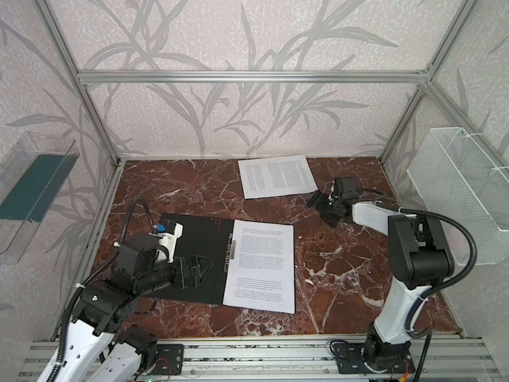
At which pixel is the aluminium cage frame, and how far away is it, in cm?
(165, 346), 77.0 cm
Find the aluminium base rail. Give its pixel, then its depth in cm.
(305, 358), 76.8 cm
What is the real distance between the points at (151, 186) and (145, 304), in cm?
46.5
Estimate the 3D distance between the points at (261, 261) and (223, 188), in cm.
34.2
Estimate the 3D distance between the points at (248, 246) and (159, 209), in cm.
36.9
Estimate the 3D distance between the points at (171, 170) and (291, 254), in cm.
60.4
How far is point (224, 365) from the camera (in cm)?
75.1
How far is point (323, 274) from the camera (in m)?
0.913
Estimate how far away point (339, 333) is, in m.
0.803
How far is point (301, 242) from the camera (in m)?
0.986
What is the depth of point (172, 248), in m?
0.627
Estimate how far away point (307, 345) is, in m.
0.792
